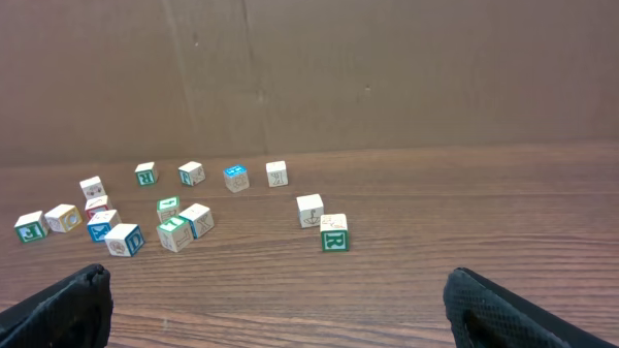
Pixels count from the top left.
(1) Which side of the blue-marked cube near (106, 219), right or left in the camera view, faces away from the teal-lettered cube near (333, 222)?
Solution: left
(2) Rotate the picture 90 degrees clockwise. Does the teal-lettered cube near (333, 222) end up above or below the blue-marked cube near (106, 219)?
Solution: below
